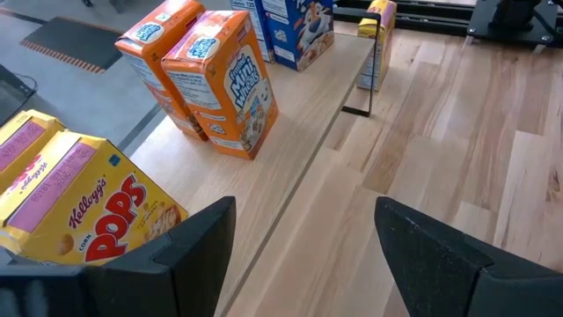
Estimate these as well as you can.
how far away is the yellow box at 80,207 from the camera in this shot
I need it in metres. Somewhere near 0.177 metres.
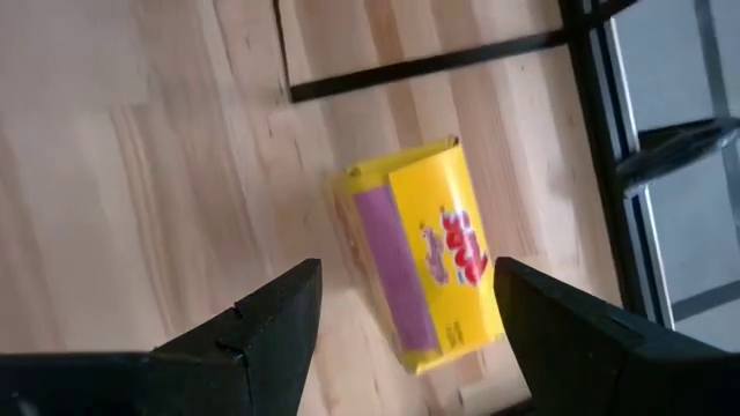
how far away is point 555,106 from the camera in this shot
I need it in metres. Somewhere near 0.269 metres.
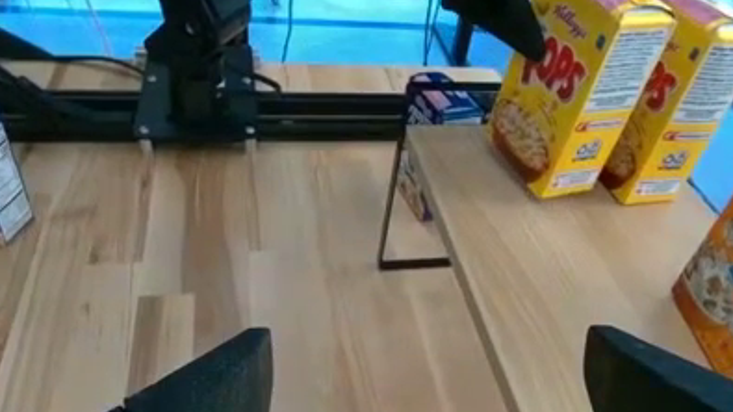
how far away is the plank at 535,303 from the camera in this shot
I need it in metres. Somewhere near 0.322 metres.
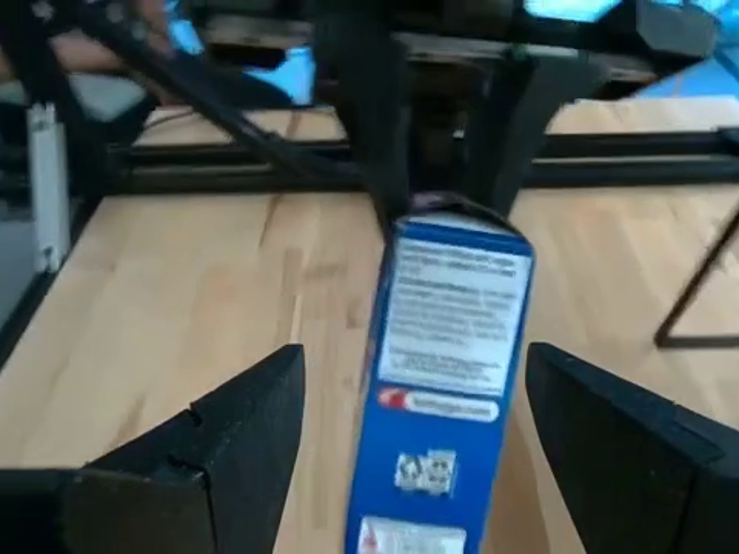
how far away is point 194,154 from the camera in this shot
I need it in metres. Somewhere near 0.566 metres.
